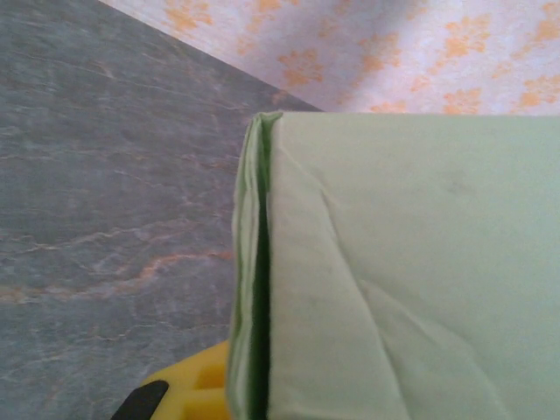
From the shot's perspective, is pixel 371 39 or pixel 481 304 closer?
pixel 481 304

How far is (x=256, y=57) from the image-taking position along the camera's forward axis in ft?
1.324

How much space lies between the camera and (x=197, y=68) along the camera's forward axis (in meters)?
0.375

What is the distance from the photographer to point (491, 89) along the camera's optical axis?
0.437 meters

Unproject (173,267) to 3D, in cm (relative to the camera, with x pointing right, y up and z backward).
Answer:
(-7.2, -4.0, -24.4)

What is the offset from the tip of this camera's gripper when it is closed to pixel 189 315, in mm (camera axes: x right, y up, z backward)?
(-59, -36, -138)

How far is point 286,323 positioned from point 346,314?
0.036 ft

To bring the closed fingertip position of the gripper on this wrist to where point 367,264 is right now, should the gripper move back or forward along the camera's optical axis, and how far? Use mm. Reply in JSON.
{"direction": "back", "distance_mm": 27}

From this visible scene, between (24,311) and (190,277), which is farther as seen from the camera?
(190,277)

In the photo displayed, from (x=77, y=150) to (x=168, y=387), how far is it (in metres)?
0.242

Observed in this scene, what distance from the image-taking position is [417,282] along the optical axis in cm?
6.5

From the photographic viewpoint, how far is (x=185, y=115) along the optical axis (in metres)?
0.328

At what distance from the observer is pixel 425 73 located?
42.0 centimetres

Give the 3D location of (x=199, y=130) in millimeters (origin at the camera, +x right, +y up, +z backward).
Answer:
(-72, 76, -327)

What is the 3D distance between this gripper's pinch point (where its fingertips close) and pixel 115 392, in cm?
14.7

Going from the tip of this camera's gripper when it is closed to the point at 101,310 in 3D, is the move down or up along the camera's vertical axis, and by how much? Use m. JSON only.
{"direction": "down", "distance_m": 0.025}

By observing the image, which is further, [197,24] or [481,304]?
[197,24]

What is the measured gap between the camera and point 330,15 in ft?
1.199

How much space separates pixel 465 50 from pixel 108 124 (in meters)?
0.393

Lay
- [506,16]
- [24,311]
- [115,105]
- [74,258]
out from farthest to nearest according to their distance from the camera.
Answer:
[506,16] → [115,105] → [74,258] → [24,311]

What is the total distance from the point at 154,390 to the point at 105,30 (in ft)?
1.231

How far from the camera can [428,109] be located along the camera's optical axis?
462 millimetres

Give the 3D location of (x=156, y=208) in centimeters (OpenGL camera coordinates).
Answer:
(-9.1, 0.2, -26.1)

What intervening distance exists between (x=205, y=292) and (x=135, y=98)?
0.615ft

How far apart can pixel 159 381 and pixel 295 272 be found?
0.108 feet

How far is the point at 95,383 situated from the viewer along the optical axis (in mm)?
187

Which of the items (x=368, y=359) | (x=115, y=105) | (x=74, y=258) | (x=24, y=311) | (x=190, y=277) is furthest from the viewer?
(x=115, y=105)
